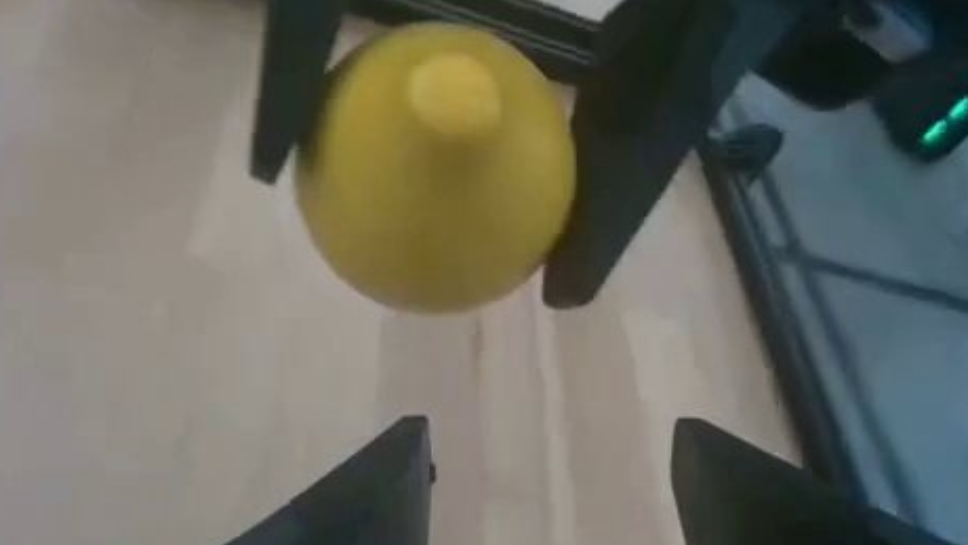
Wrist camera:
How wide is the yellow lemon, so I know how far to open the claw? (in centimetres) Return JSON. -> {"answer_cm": 3.4}
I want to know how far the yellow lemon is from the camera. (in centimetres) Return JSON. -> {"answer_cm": 7.7}
